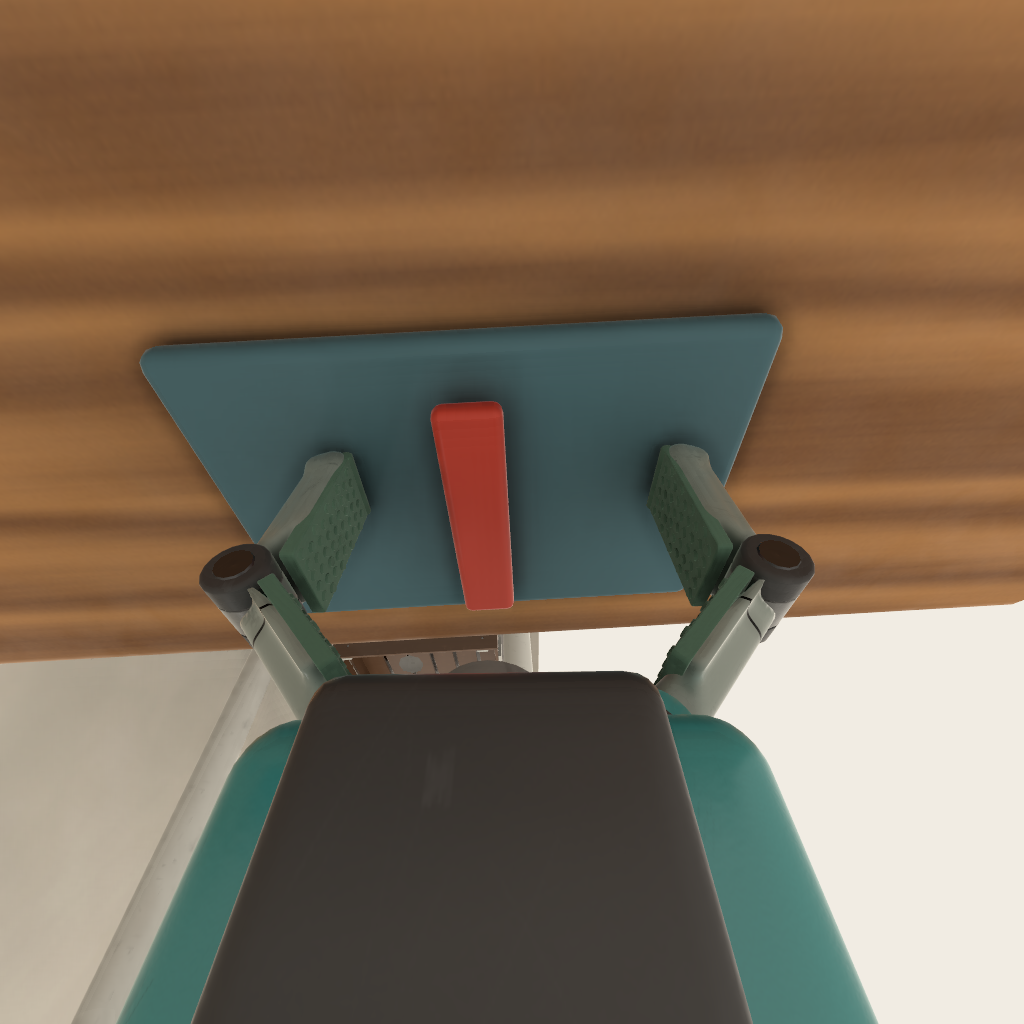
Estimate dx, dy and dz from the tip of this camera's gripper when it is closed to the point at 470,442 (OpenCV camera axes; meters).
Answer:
(-0.010, -0.008, -0.022)

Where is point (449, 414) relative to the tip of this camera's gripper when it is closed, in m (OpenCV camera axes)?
(-0.015, -0.015, -0.027)

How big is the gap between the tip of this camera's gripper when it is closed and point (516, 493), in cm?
0.9

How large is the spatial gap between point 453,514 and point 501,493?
18 mm

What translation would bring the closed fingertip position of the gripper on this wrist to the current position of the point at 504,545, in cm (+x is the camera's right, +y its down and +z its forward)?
(-0.1, 2.3, 0.5)

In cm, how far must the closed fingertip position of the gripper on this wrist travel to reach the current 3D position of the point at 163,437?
11.6

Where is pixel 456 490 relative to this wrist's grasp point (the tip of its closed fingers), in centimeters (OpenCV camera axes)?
(-1.5, 0.5, -1.2)

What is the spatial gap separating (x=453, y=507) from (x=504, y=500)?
16 mm

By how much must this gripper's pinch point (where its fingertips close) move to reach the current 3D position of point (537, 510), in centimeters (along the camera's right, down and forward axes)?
(1.1, 1.1, 1.2)

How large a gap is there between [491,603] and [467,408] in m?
0.084

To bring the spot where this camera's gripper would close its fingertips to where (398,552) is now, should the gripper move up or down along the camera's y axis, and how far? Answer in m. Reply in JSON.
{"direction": "down", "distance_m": 0.027}

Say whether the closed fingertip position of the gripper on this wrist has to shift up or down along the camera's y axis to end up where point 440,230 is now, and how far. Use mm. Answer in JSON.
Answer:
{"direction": "up", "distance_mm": 59}

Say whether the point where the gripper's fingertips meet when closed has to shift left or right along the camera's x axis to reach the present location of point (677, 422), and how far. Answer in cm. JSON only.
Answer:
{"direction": "right", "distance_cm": 5.3}

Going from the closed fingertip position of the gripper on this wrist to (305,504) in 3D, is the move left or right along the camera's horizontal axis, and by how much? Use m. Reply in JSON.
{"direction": "left", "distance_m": 0.053}

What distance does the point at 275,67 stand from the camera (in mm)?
83

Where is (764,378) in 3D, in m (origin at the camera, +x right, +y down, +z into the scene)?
(0.074, -0.039, 0.120)

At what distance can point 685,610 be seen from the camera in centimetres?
21.5

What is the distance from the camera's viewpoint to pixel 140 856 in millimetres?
806

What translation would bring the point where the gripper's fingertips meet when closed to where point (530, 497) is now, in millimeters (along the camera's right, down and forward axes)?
(8, 6, 8)

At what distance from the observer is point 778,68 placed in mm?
86
